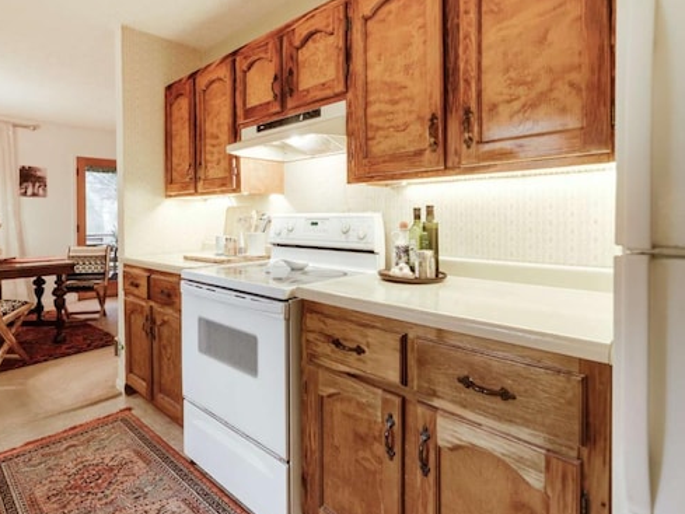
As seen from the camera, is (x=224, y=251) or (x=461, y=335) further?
(x=224, y=251)

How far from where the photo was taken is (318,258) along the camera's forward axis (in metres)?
2.01

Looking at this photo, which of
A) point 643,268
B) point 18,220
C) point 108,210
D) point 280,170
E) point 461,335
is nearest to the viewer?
point 643,268

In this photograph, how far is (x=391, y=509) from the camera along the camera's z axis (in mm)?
1238

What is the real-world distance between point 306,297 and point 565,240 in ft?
3.01

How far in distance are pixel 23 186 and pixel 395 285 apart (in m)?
5.43

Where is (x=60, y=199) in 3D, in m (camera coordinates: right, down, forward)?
(-3.74, -0.76, 5.17)

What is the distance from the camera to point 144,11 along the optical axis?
2.31 m

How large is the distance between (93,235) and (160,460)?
466cm

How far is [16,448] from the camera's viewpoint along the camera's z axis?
77.6 inches

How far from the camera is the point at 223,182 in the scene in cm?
231

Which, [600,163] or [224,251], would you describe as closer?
[600,163]

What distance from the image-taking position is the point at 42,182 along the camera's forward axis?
501 cm

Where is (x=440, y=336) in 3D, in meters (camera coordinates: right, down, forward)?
(0.25, 0.21, 1.10)

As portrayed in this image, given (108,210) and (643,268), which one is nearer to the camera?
(643,268)

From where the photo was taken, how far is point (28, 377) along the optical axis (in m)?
2.86

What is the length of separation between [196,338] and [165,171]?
145 centimetres

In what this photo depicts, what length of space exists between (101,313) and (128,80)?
9.87 ft

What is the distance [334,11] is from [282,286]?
1.19 metres

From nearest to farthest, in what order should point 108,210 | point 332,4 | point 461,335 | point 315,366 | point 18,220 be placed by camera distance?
point 461,335 < point 315,366 < point 332,4 < point 18,220 < point 108,210

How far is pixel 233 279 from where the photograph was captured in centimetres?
159

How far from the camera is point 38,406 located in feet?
7.93

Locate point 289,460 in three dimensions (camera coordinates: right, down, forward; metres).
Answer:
(-0.19, 0.70, 1.45)
